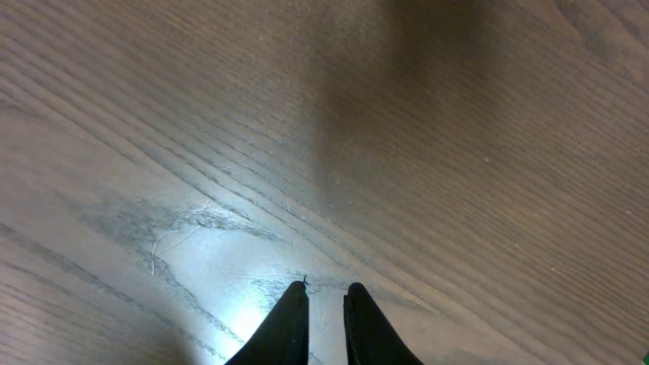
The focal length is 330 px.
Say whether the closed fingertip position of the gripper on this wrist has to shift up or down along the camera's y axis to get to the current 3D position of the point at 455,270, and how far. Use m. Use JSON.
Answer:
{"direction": "down", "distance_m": 0.021}

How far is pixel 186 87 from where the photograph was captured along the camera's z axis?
18.0cm

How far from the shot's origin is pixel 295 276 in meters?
0.200

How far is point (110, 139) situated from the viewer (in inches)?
7.15

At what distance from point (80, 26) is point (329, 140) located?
0.145 metres

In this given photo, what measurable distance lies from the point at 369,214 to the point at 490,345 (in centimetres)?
12.2

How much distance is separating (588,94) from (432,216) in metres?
0.117

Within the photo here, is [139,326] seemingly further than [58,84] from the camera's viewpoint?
Yes

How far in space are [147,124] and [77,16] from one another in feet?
0.211

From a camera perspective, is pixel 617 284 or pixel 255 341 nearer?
pixel 255 341

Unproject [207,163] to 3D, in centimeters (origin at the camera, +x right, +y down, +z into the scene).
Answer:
(-6.8, -1.1, 18.7)

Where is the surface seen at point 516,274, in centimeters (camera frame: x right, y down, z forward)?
(12.0, 5.8, 20.8)

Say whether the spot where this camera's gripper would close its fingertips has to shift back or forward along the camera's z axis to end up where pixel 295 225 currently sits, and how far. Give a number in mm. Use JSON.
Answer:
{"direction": "forward", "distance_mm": 100}

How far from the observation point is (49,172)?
0.183 m

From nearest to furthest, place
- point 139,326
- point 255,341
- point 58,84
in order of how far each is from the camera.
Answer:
point 255,341
point 58,84
point 139,326

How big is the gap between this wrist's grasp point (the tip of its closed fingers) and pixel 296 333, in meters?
0.027

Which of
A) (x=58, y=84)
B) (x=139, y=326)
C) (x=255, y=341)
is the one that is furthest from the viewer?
(x=139, y=326)

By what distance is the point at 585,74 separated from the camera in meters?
0.192

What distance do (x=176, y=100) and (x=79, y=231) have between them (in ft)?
0.313

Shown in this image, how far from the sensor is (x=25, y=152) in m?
0.180

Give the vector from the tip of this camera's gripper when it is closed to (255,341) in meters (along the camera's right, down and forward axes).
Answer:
(-0.013, -0.004, -0.033)

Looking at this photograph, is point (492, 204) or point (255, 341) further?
point (492, 204)

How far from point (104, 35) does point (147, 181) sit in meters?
0.081

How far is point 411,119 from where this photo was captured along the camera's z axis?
0.623 ft

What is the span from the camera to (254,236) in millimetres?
195

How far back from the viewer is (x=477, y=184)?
198mm

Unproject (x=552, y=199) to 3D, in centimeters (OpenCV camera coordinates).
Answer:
(13.9, 1.0, 20.2)
